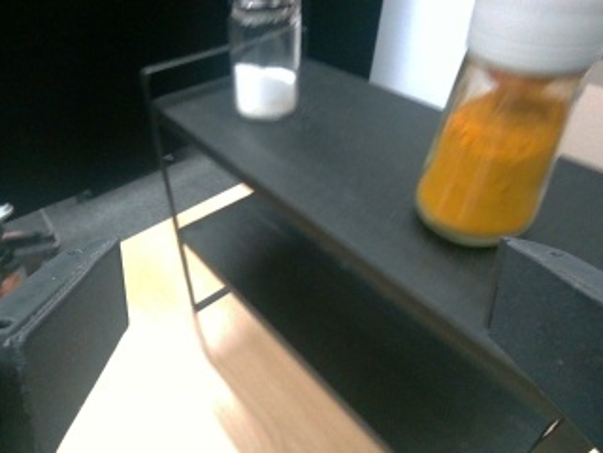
<question>Say the depth of the point at (134, 129).
1: 116.3 cm
2: 78.3 cm</question>
<answer>1</answer>
<question>What's the range from the camera to the point at (417, 76)?
1: 99.5 cm
2: 206.0 cm</question>
<answer>2</answer>
<question>From the camera, how far is the point at (409, 21)?
1: 108.1 cm
2: 361.9 cm
3: 59.1 cm
4: 197.8 cm</question>
<answer>4</answer>
<question>Checking: how far is the point at (336, 421) from my camera right now?
1: 92.3 cm
2: 53.5 cm</question>
<answer>2</answer>
<question>Quick one: depth of the point at (411, 404)?
1: 36.3 cm
2: 19.8 cm</question>
<answer>1</answer>
<question>closest to cam between the point at (87, 117) and the point at (447, 72)?
1: the point at (447, 72)
2: the point at (87, 117)</question>
<answer>2</answer>
